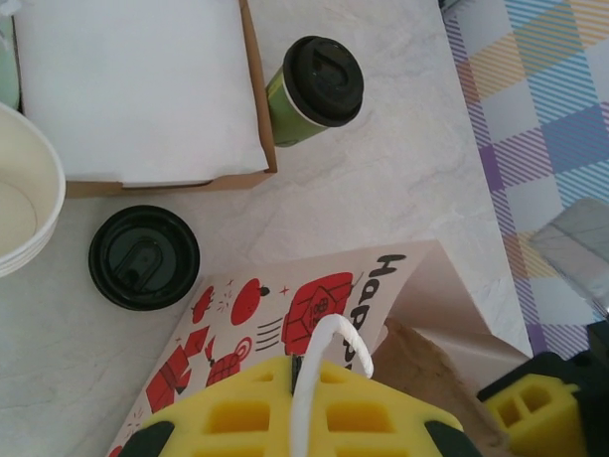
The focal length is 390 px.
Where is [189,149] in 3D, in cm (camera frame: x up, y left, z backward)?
(7.2, 10.6, -35.6)

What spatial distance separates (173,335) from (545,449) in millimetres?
282

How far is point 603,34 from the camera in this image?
59.6 cm

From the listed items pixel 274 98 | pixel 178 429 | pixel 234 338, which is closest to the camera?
pixel 178 429

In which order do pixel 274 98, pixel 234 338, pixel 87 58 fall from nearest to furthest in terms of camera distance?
pixel 234 338, pixel 87 58, pixel 274 98

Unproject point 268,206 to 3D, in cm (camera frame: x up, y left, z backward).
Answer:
(2.5, 4.0, -44.0)

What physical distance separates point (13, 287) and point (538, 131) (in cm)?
77.7

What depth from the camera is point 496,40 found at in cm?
71.8

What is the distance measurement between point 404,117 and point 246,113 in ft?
0.984

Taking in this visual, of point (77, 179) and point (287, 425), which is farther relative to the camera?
point (77, 179)

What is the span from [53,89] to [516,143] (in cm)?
72.1

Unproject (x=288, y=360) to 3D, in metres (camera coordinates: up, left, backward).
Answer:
(-0.029, 0.004, -0.086)

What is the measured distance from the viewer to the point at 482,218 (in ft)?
2.184

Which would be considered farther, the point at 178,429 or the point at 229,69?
the point at 229,69

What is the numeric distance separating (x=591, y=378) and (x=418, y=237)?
43.2cm

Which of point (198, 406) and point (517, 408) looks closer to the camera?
point (198, 406)

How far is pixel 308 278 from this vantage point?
0.208m

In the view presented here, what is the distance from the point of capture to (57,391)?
0.301 metres

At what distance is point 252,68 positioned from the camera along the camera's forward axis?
1.324 feet

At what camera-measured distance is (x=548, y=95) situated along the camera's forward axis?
0.665 metres

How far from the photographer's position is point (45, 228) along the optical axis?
188mm

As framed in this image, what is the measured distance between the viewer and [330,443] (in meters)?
0.058

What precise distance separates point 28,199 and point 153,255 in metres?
0.106
